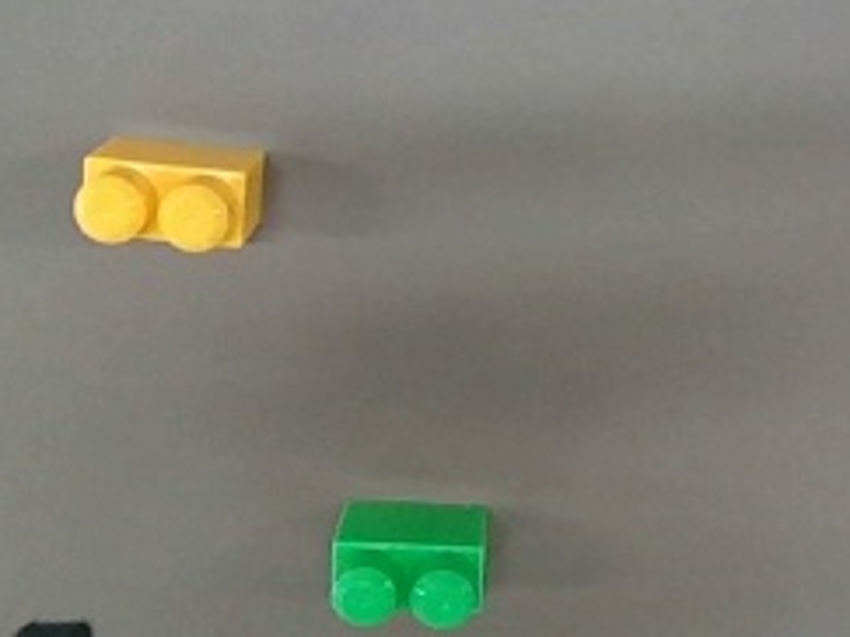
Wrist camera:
| the green brick aperture needed | 2.4 inches |
| the yellow block real-world length | 2.6 inches |
